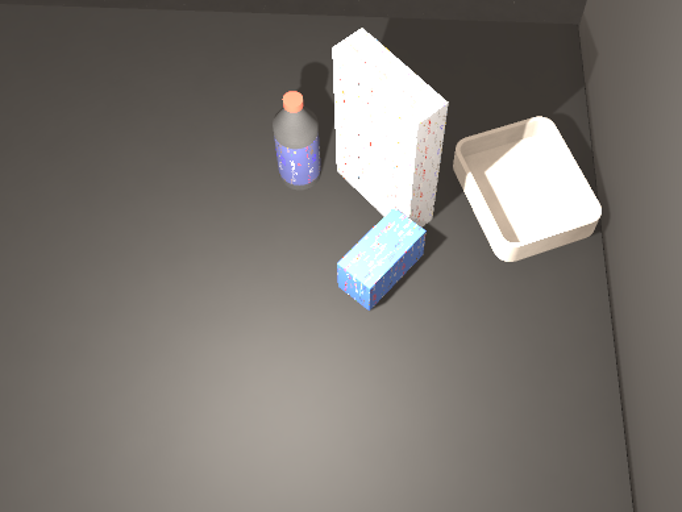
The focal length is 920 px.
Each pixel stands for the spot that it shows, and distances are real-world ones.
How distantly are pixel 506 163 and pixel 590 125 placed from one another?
0.190 meters

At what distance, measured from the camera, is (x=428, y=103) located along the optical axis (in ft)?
4.002

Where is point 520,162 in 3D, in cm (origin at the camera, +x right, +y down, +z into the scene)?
(30.3, -15.8, 153.8)

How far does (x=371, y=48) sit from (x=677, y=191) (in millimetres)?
453

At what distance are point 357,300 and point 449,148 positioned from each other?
32.9cm

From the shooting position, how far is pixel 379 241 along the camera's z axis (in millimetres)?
1385

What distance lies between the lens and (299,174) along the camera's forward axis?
148.1cm

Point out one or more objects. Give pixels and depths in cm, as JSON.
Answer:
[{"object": "bottle", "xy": [296, 144], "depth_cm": 140.8}, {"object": "box", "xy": [386, 128], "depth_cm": 128.8}, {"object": "tray", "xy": [525, 188], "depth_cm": 151.3}]

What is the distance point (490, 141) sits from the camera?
1.531 metres

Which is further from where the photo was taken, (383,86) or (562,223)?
(562,223)

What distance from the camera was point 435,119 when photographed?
1.229m

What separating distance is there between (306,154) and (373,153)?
11.9 centimetres

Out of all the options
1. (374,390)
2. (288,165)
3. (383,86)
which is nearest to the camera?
(383,86)

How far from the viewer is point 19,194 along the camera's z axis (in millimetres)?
1526

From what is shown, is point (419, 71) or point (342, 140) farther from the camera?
point (419, 71)

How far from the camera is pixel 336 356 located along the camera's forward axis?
138.2 cm

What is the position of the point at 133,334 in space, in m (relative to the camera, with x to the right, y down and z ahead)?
(-0.309, 0.118, 1.405)

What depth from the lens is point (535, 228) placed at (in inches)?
58.15
